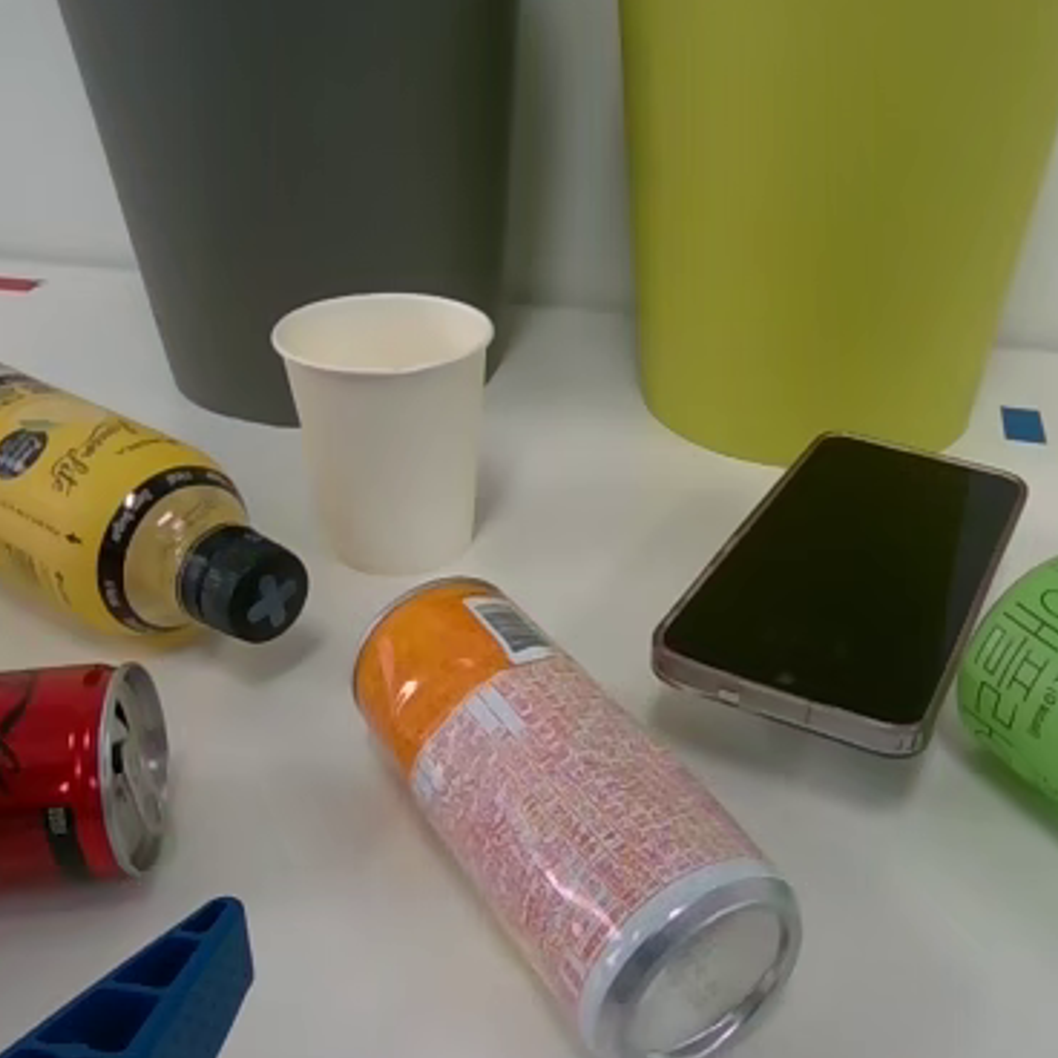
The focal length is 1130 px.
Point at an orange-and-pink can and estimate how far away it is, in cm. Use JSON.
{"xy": [567, 823], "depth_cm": 23.9}
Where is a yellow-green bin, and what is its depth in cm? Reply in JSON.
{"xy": [858, 127], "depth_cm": 39.8}
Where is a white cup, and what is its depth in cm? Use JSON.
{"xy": [389, 424], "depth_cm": 36.0}
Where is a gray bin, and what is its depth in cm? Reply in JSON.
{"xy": [283, 99], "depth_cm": 41.5}
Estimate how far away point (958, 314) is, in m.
0.466
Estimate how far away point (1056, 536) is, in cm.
44.8
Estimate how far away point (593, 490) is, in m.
0.463
